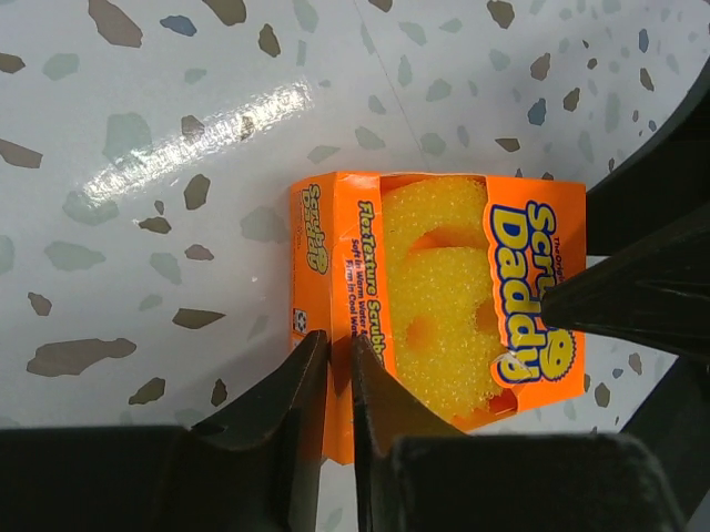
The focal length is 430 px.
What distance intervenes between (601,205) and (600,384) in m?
0.14

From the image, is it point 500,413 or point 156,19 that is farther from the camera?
point 500,413

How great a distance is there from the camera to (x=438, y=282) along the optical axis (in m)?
0.17

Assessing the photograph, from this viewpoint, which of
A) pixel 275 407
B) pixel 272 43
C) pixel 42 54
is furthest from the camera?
pixel 272 43

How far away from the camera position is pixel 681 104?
19.3 cm

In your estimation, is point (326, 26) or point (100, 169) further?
point (326, 26)

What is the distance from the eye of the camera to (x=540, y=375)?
7.54 inches

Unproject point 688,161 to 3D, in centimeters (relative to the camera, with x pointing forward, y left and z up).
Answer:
(19.0, -14.5, 4.8)

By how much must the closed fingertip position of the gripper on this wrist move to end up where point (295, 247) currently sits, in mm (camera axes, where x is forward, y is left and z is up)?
(20, 18, 33)

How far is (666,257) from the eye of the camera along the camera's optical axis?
0.473 feet

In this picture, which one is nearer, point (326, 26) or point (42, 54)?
point (42, 54)

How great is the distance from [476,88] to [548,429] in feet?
0.66

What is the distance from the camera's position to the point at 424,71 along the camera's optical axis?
207 mm

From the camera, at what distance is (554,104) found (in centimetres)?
25.1

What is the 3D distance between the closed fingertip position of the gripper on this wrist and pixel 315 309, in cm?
1.5

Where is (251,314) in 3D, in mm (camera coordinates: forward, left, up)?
(173, 44, -18)

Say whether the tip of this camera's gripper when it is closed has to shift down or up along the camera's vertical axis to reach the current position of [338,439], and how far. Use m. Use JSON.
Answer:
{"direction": "down", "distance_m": 0.034}

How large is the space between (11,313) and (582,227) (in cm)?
22.8

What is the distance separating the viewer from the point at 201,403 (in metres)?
0.17

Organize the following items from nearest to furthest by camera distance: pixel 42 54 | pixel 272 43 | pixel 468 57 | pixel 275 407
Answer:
pixel 275 407 < pixel 42 54 < pixel 272 43 < pixel 468 57

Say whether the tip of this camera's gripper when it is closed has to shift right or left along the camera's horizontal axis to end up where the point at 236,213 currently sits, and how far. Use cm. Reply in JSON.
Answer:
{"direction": "left", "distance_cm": 4.1}

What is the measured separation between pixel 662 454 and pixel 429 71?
318mm

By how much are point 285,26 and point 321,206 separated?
0.08m

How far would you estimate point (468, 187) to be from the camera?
17.1cm

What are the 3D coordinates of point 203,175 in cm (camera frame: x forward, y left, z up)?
(16.2, 6.0, 3.5)

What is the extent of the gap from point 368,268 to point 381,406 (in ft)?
0.23

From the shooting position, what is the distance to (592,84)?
0.27m
